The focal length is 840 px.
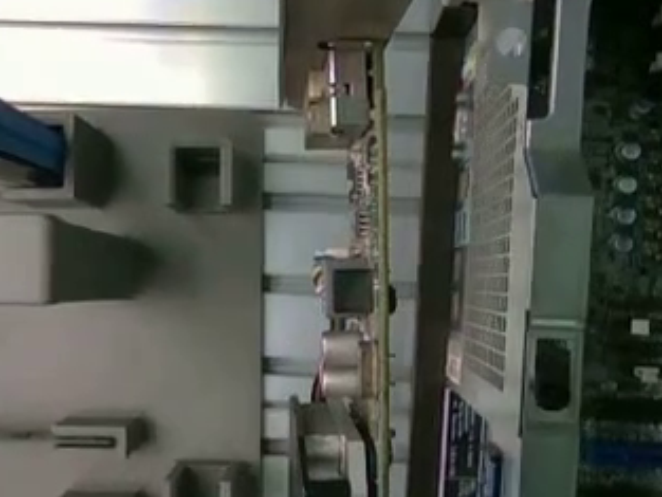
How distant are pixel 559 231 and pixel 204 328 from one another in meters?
0.210

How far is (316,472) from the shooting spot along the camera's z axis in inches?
5.48

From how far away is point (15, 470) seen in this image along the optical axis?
15.56 inches

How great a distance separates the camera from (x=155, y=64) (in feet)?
1.331

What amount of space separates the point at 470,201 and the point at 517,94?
88 mm

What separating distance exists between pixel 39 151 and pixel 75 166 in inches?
1.08

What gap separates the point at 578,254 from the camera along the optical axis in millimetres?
233

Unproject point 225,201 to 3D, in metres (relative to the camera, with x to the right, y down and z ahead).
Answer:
(-0.046, -0.020, 0.360)

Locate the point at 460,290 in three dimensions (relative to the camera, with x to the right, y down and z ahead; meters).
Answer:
(0.055, 0.018, 0.358)

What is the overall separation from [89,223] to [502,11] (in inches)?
9.03

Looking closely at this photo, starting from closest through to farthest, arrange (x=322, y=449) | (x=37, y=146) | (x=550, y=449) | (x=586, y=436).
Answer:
(x=322, y=449) < (x=550, y=449) < (x=37, y=146) < (x=586, y=436)

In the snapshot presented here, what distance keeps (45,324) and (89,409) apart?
0.153ft

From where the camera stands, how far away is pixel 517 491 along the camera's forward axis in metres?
0.232

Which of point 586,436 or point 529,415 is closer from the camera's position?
point 529,415

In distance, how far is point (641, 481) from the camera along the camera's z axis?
378 millimetres

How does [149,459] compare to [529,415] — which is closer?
[529,415]

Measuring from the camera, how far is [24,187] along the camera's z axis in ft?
1.181

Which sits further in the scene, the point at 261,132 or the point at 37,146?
the point at 261,132

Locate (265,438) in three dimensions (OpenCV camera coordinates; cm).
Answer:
(-3.2, 9.3, 40.1)

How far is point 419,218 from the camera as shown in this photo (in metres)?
0.390

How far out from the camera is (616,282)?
1.252 feet

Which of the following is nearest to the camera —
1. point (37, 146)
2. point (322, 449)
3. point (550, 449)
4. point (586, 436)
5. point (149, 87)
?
point (322, 449)

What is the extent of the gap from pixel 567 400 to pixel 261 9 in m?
0.254
